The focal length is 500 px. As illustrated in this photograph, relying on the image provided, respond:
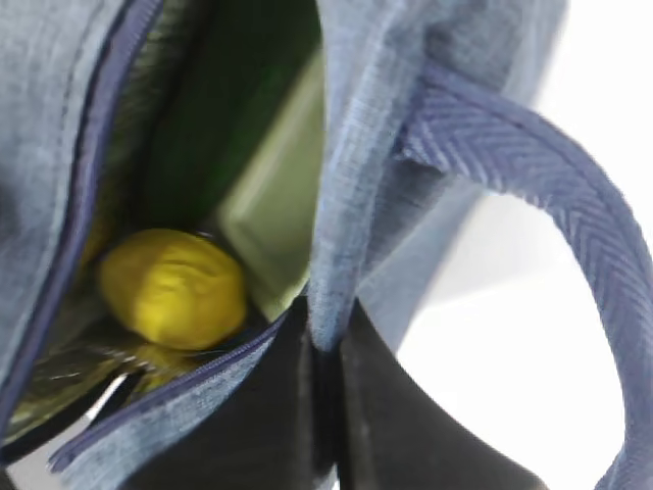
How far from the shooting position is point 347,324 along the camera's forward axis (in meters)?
0.10

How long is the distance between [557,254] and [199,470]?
0.20 metres

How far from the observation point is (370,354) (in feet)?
0.30

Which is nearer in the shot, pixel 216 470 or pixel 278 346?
pixel 216 470

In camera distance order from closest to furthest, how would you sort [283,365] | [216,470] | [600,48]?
[216,470] < [283,365] < [600,48]

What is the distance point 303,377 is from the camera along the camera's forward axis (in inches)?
3.32

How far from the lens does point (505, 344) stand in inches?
9.34

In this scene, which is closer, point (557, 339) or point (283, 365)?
point (283, 365)

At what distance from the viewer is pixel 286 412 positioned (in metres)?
0.07

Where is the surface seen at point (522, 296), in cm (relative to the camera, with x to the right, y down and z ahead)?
(9.0, 3.3, 23.4)

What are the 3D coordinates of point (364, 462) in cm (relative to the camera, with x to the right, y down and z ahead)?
(0.4, 2.8, 6.1)

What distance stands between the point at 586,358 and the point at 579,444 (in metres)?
0.04

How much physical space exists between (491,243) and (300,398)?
18.4cm

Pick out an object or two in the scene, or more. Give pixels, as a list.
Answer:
- fruit [174,289]

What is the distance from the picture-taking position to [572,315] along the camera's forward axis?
223mm

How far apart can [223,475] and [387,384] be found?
0.106 feet

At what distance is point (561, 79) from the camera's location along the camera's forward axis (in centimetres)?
22.4

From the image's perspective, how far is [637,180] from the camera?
210 millimetres
